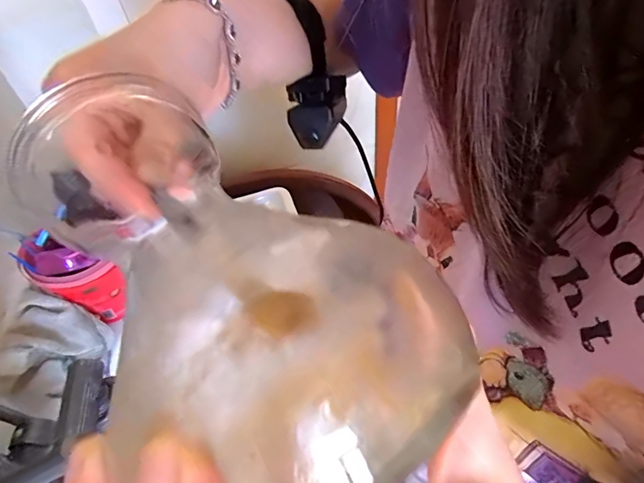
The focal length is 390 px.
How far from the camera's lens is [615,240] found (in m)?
0.159

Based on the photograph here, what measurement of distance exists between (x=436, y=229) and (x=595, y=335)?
0.346 ft

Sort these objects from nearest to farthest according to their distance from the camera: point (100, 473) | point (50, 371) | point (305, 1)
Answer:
point (100, 473)
point (305, 1)
point (50, 371)

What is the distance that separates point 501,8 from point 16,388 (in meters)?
0.656

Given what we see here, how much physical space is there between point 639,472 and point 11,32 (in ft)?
3.473

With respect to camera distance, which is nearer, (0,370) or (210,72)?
(210,72)

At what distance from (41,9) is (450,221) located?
2.972 ft

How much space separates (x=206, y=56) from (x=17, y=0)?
803 millimetres

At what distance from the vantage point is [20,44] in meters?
0.789

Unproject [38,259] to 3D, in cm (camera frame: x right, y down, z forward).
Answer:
(-36.3, 2.3, 50.3)

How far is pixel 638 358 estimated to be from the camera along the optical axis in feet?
0.511

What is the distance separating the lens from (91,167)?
5.51 inches

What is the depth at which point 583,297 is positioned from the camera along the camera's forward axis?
0.182 metres

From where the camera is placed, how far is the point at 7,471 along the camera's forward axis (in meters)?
0.398

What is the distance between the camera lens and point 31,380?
0.528m

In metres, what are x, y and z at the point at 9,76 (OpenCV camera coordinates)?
(-0.649, -0.342, 0.817)

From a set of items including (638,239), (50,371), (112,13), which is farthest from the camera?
(112,13)

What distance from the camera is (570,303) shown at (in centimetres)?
19.1

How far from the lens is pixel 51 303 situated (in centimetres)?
54.2

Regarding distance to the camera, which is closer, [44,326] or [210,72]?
[210,72]

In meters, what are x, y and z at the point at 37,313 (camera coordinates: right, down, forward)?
(-0.389, 0.099, 0.538)

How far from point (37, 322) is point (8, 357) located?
0.066 m

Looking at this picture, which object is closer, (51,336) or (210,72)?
(210,72)
